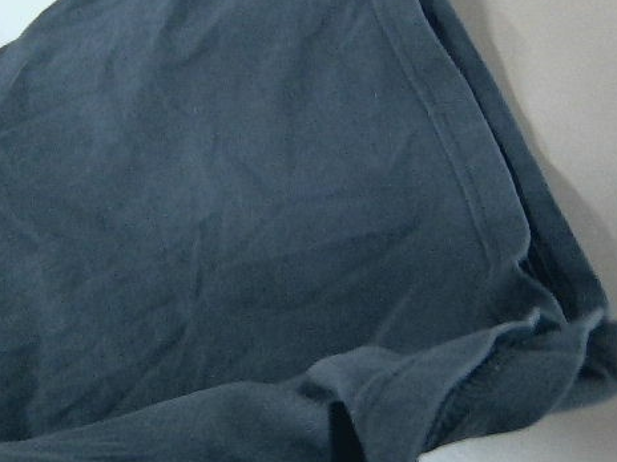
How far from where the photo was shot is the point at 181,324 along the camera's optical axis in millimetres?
313

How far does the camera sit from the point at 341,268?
10.70 inches

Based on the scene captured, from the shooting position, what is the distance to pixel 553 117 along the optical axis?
0.249 metres

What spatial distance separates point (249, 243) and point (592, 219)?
15.2 cm

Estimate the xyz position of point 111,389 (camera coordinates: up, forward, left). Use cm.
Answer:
(-8.3, 32.7, 10.4)

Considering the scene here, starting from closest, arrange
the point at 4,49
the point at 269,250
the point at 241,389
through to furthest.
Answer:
the point at 241,389
the point at 269,250
the point at 4,49

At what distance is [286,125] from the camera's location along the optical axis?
0.297 meters

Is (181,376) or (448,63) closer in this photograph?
(448,63)

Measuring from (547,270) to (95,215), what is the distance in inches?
9.75

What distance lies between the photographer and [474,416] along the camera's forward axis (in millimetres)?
160

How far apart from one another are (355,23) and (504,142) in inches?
3.63

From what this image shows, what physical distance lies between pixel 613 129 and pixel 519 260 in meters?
0.066

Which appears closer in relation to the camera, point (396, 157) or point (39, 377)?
point (396, 157)

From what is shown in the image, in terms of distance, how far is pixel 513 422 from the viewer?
164mm

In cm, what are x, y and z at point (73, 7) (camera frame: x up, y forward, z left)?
(14.4, 39.3, 15.0)

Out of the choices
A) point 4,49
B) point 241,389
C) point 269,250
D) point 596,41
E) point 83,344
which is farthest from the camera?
point 4,49

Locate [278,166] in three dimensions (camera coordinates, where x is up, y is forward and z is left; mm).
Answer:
(31, 296, 14)

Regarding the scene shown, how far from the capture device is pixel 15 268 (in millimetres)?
377

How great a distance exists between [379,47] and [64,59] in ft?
0.707

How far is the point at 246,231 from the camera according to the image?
29.9 centimetres

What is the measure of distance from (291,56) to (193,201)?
0.090 m

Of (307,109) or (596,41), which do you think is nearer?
(596,41)

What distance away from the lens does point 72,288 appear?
35.3 centimetres
